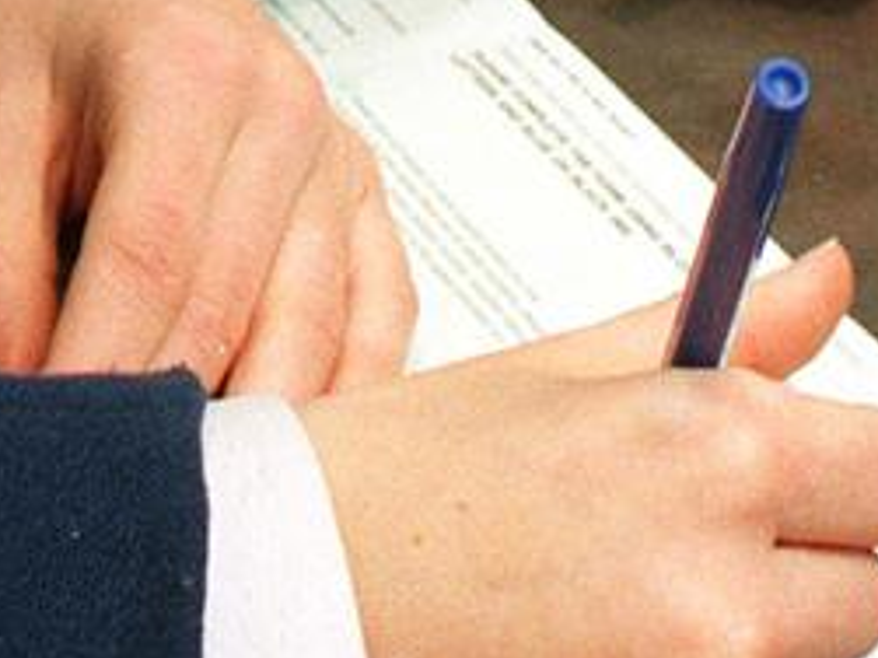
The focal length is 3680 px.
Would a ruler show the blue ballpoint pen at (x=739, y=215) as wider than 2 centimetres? no
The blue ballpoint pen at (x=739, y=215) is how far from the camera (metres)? 0.592 metres
